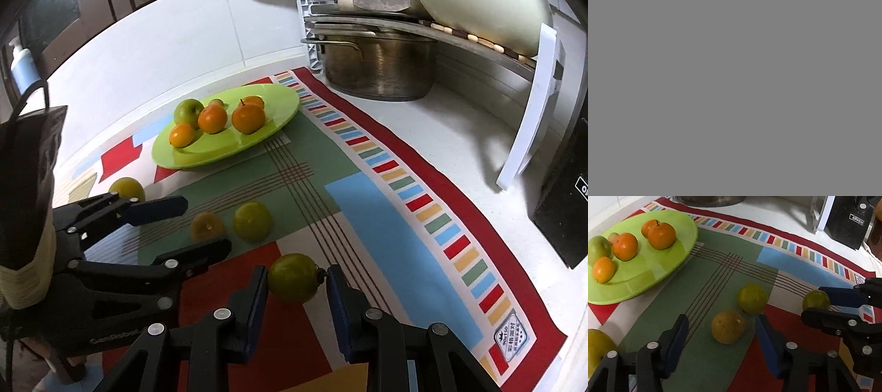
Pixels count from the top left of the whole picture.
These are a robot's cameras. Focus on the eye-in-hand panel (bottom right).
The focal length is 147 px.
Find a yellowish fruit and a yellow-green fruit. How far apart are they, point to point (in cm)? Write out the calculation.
Yellowish fruit: pixel (727, 326), depth ~ 10.9 cm
Yellow-green fruit: pixel (752, 298), depth ~ 12.8 cm
Difference in the image plane ~ 3.0 cm
Depth difference = 12.8 - 10.9 = 1.9 cm
Straight-line distance = sqrt(difference in the image plane**2 + depth difference**2) = sqrt(3.0**2 + 1.9**2) = 3.6 cm
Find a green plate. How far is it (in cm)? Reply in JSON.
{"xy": [666, 270], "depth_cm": 15.5}
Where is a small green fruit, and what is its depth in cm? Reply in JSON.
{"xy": [815, 300], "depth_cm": 10.9}
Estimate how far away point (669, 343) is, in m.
0.076
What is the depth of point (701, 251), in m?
0.202
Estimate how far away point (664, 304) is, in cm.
14.6
